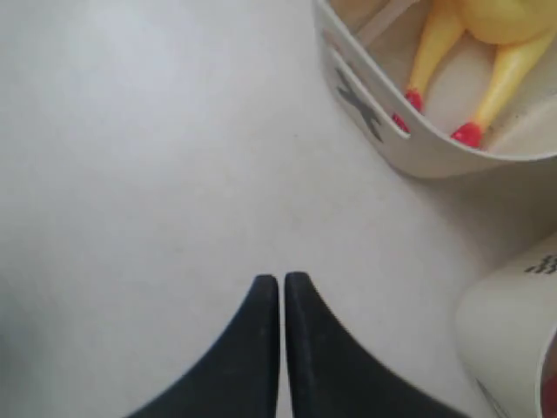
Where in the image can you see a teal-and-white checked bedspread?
No teal-and-white checked bedspread in view, so I can't say.

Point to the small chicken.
(491, 18)

